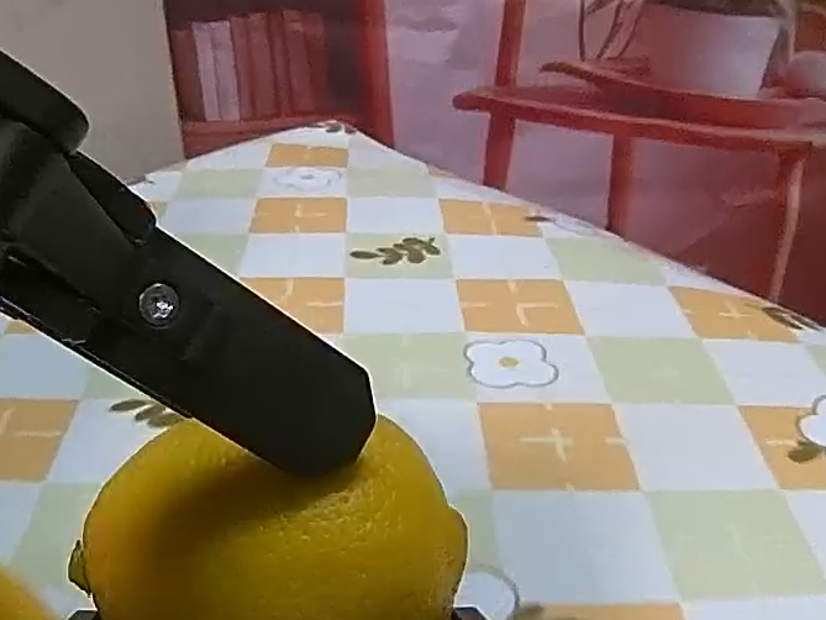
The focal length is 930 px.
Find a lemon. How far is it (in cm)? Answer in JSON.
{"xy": [253, 590], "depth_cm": 11.8}
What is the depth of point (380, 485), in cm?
12.5
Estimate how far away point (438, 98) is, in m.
0.835
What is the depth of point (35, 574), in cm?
30.0
